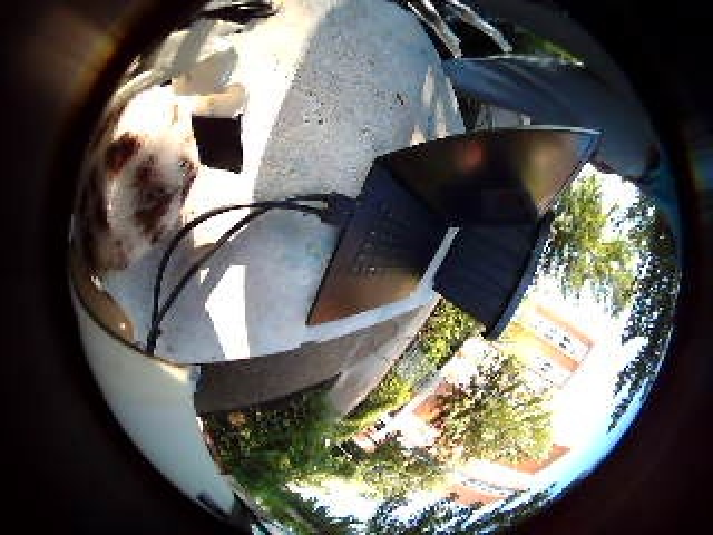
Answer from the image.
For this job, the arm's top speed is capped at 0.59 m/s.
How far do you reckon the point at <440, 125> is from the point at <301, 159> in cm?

27 cm

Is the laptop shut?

No, it's open

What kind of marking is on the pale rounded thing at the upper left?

Dark brown blotches

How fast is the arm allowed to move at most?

The arm may move at up to 0.59 m/s.

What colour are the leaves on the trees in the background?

Green

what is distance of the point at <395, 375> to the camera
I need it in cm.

395 cm

